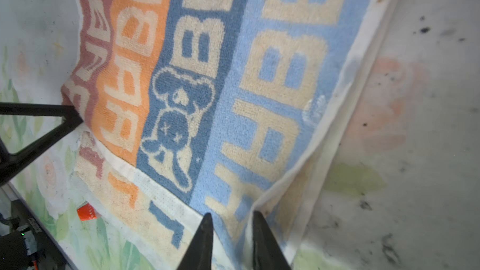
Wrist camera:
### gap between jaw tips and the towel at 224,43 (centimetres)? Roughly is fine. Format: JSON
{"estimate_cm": 9}

